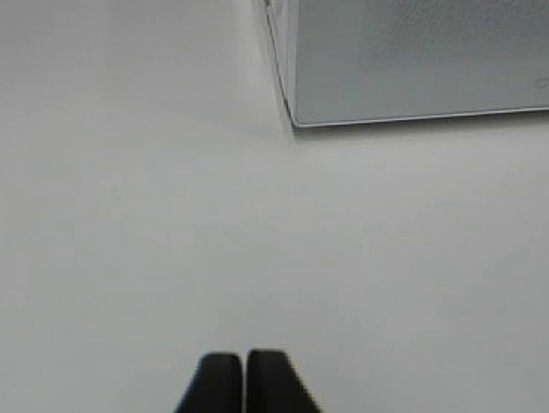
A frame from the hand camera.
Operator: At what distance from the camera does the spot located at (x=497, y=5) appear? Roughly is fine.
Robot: The distance between the lens and the spot located at (x=497, y=5) is 48 centimeters.
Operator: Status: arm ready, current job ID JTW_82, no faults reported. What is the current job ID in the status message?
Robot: JTW_82
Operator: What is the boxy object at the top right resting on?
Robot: A plain, pale surface
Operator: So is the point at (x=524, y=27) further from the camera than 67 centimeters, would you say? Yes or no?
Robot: No.
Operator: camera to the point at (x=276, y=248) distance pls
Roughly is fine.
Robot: By my estimate, the point at (x=276, y=248) is 48 centimeters from the camera.
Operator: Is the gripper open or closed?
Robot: The gripper is closed or very nearly closed, with its two fingers almost touching.
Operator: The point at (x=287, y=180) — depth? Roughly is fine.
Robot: The camera sees the point at (x=287, y=180) at a depth of 52 centimeters.
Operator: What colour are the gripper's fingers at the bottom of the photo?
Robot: Black
